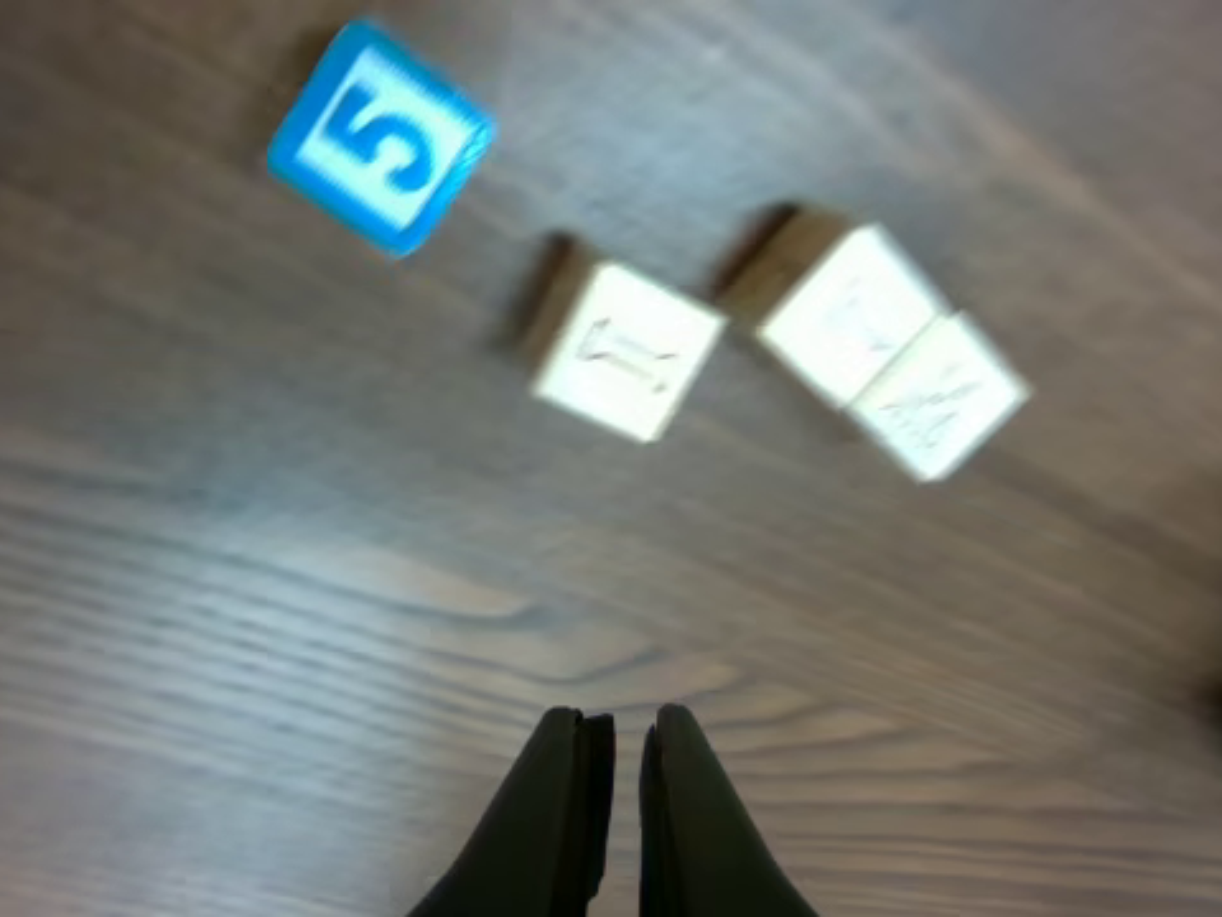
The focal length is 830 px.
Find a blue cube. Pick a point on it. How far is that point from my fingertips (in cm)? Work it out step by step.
Where the fingertips would meet: pixel (587, 753), depth ~ 9.5 cm
Blue cube: pixel (380, 141), depth ~ 14.4 cm
Ahead = object depth - fingertip depth = 14.4 - 9.5 = 4.9 cm
Right of the fingertips ~ -3.7 cm
Down from the fingertips ~ -8.9 cm
Distance = sqrt(ahead**2 + right**2 + down**2) = sqrt(4.9**2 + (-3.7)**2 + (-8.9)**2) = 10.8 cm
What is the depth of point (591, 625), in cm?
22.7
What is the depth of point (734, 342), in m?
0.20
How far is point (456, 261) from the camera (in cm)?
18.3
